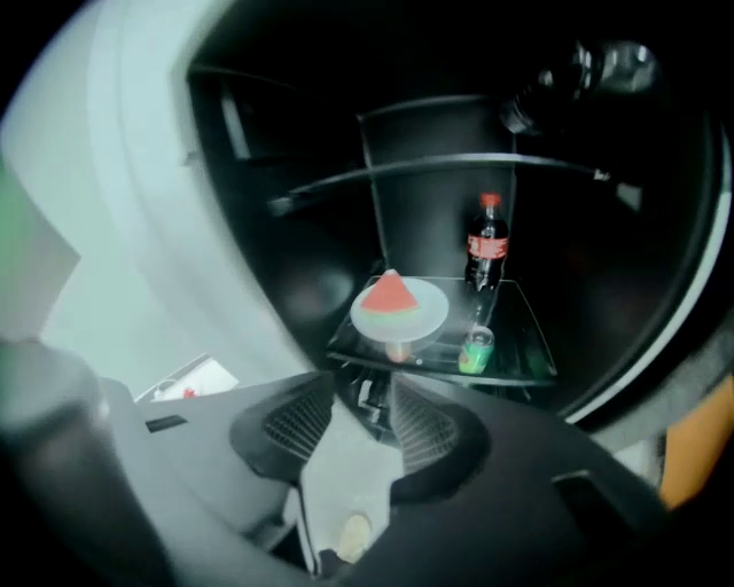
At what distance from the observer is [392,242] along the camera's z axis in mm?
392

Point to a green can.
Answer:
(475,350)

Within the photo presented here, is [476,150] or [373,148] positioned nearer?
[476,150]

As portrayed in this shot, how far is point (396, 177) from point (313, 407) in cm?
38.2

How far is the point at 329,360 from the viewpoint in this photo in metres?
0.280

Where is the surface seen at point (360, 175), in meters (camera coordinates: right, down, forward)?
(-0.006, -0.117, 0.156)

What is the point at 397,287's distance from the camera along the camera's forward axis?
249 millimetres

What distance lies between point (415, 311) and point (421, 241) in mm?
183

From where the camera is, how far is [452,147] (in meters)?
0.236

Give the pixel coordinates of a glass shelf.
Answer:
(523,345)

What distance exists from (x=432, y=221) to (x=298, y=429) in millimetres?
380

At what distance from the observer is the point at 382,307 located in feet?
0.848

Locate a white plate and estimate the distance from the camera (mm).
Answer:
[430, 312], 250 mm

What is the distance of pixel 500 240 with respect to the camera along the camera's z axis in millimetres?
219

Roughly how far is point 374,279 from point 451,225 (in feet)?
0.647

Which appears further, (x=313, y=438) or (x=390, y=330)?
(x=390, y=330)

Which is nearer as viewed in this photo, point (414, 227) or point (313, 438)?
point (313, 438)

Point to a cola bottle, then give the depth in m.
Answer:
(486, 244), 0.229 m

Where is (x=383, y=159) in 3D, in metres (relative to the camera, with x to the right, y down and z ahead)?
(0.033, -0.257, 0.291)

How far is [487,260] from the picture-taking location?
0.799ft

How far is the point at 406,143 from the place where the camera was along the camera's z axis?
260 mm
